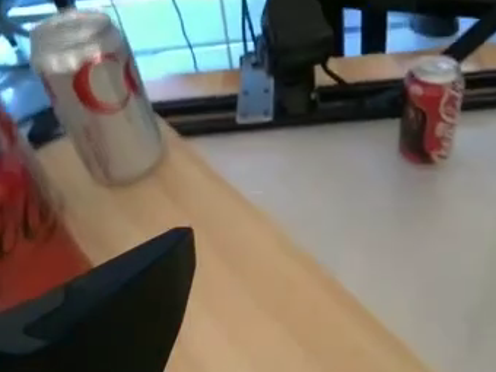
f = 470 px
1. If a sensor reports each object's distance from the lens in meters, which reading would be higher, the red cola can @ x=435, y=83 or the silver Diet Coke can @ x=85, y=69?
The red cola can.
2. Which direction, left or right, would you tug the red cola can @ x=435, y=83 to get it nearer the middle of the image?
Left.
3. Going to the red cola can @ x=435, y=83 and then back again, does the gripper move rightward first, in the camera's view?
Yes.
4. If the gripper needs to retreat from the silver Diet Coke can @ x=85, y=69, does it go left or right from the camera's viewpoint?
Right.
